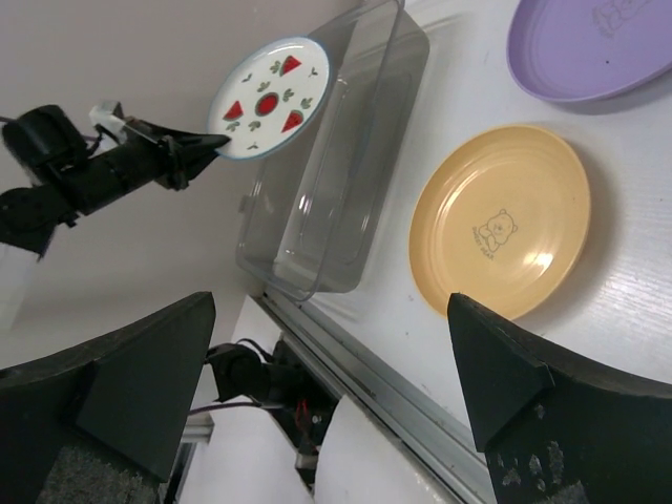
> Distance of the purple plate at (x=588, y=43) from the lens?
Somewhere near 14.6 inches.
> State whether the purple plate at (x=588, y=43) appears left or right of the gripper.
Right for the purple plate at (x=588, y=43).
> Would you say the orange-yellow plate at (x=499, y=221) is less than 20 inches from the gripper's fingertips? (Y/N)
Y.
